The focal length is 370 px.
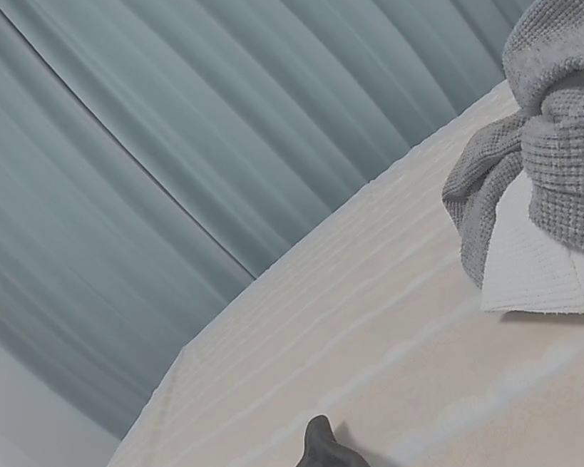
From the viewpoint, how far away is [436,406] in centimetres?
15.0

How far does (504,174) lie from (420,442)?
16.0 cm

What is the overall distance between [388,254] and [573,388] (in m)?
0.29

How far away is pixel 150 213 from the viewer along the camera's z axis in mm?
1568

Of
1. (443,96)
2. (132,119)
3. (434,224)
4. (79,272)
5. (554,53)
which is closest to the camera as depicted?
(554,53)

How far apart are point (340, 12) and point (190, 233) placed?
969 mm

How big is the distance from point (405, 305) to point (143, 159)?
1.45 m

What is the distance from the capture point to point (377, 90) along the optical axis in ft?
4.08

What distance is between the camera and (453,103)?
1196 mm

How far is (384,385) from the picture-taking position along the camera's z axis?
19.7cm

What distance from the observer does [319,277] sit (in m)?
0.55

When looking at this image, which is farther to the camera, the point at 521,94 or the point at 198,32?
the point at 198,32

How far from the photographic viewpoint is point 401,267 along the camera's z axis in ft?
1.08

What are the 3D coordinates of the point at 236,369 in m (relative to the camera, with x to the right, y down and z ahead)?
(-0.082, 0.181, 0.491)

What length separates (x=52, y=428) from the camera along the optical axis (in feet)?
5.96

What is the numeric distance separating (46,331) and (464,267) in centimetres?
228.7

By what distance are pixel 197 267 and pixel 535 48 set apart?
1542mm

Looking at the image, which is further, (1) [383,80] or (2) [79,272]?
(2) [79,272]

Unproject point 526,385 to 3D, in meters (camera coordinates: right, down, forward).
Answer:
(0.093, 0.057, 0.118)

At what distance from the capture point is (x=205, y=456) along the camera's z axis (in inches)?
13.00

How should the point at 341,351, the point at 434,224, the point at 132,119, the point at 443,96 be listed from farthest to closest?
the point at 132,119 → the point at 443,96 → the point at 434,224 → the point at 341,351

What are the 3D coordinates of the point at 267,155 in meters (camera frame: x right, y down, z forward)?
(-0.090, -0.278, 1.389)
